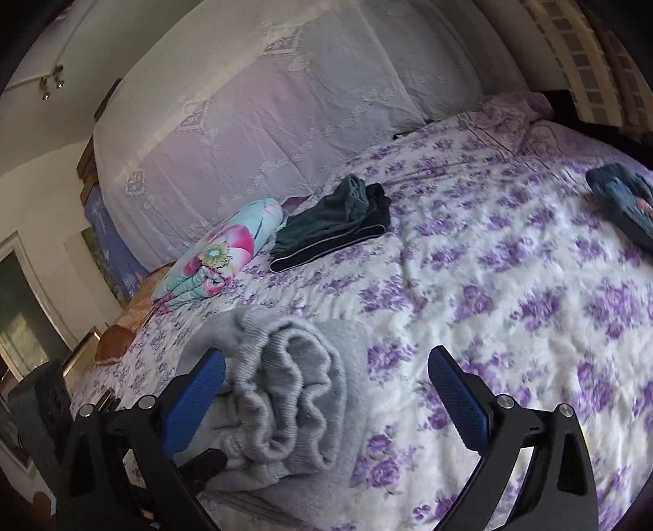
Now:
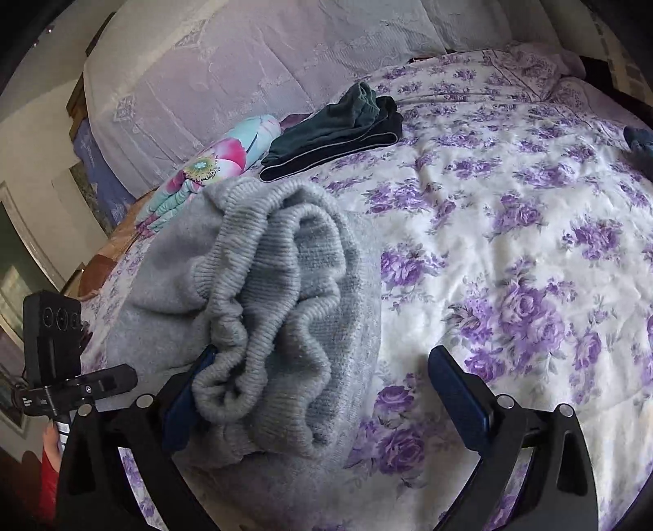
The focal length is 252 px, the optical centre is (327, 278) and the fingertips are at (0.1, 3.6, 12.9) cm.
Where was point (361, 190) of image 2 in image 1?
[356, 290]
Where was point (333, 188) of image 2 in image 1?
[334, 286]
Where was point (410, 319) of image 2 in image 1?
[391, 391]
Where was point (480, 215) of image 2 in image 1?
[445, 306]
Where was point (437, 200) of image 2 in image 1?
[415, 296]
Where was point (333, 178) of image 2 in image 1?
[333, 275]
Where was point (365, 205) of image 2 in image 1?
[360, 305]
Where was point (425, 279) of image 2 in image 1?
[401, 364]
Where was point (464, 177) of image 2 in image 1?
[437, 269]
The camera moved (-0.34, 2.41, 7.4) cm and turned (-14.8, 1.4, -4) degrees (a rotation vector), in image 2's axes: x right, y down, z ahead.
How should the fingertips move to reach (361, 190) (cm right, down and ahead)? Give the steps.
Same point in image 1: (356, 290)
Lens distortion: too large to triangulate
Depth by eye ≈ 25.1 cm
Right of the camera ≈ 3.5 cm
Down from the camera ≈ -9.1 cm
Offset = (right, down, depth) − fingertips = (3.5, -9.1, 25.1) − (0.1, 3.6, 12.9) = (3.4, -12.7, 12.2) cm
Between the fingers? no
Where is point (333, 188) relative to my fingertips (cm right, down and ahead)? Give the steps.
Same point in image 1: (334, 286)
Lens distortion: too large to triangulate
Depth by eye ≈ 28.4 cm
Right of the camera ≈ 0.7 cm
Down from the camera ≈ -10.6 cm
Offset = (right, down, depth) − fingertips = (0.7, -10.6, 28.4) − (0.1, 3.6, 12.9) = (0.6, -14.2, 15.5) cm
Between the fingers? no
